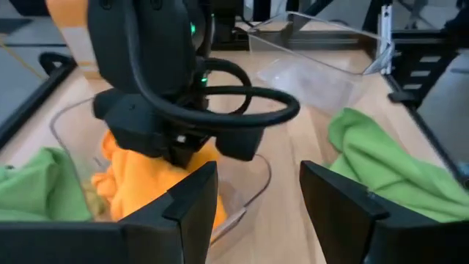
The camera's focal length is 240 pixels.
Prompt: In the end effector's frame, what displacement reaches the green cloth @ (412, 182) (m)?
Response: Right by 0.213 meters / down by 0.104 meters / forward by 0.163 meters.

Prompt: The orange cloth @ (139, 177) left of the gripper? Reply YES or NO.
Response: YES.

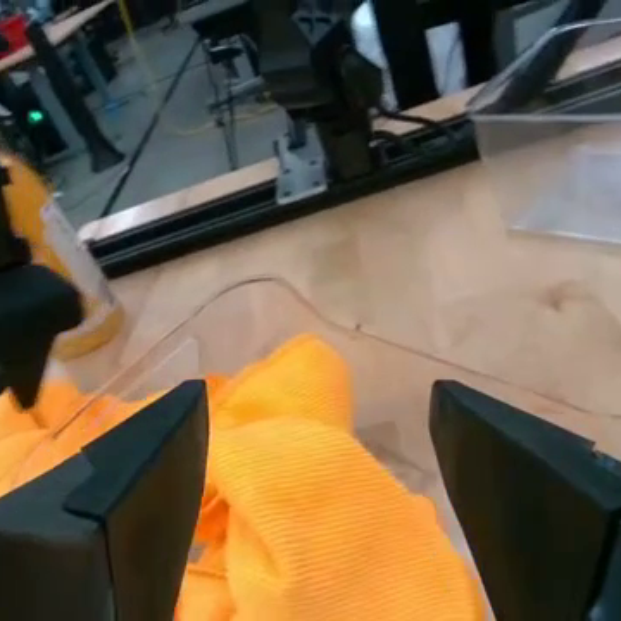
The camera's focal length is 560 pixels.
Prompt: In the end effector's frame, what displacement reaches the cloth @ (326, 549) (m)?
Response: Right by 0.008 meters / down by 0.090 meters / forward by 0.061 meters.

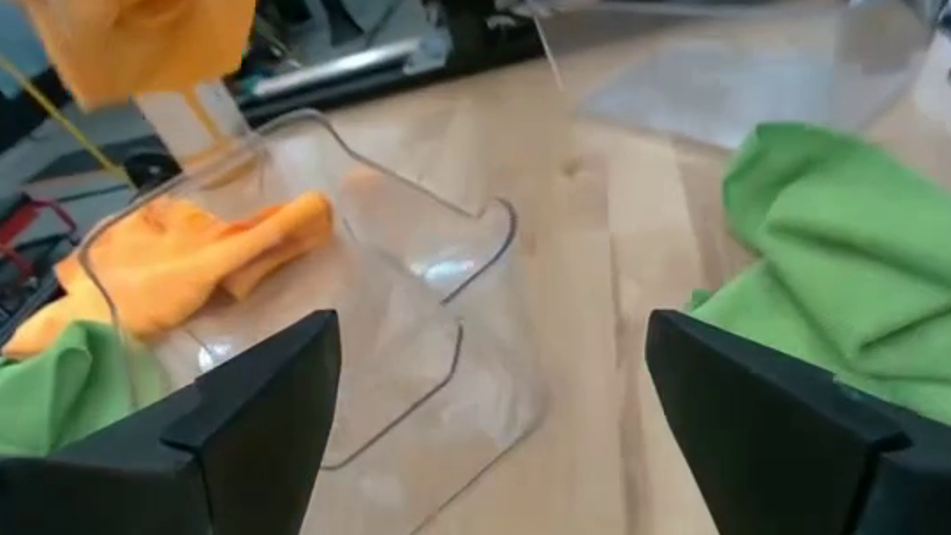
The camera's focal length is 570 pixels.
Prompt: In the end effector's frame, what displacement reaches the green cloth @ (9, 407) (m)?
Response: Left by 0.273 meters / down by 0.154 meters / forward by 0.191 meters.

